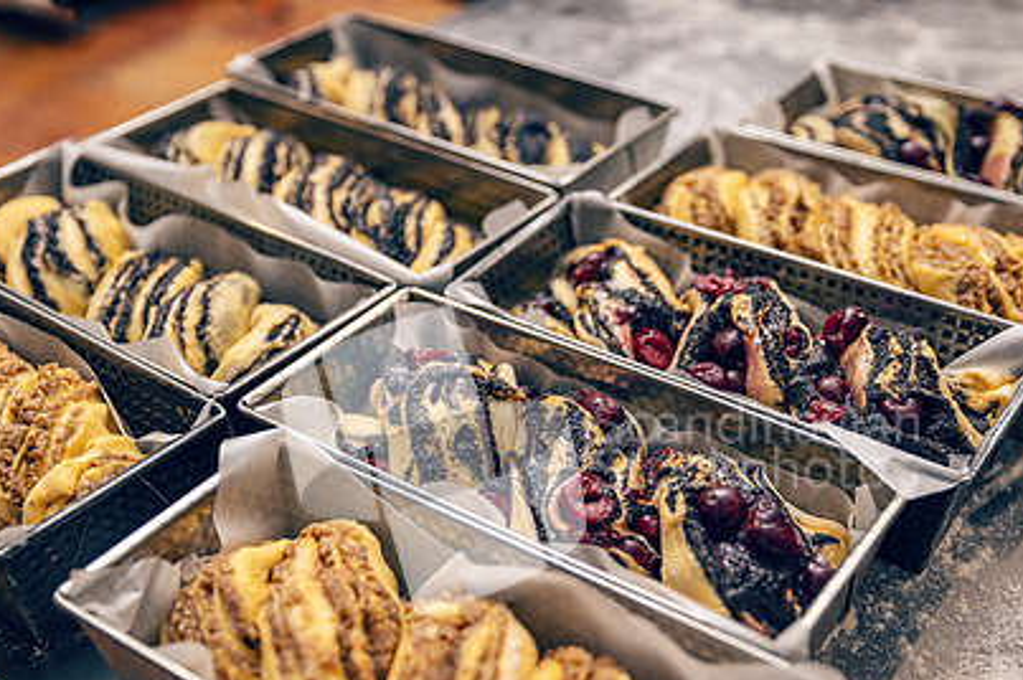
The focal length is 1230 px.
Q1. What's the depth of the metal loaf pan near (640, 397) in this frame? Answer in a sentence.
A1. Relative to the camera, the metal loaf pan near (640, 397) sits at a depth of 549 mm.

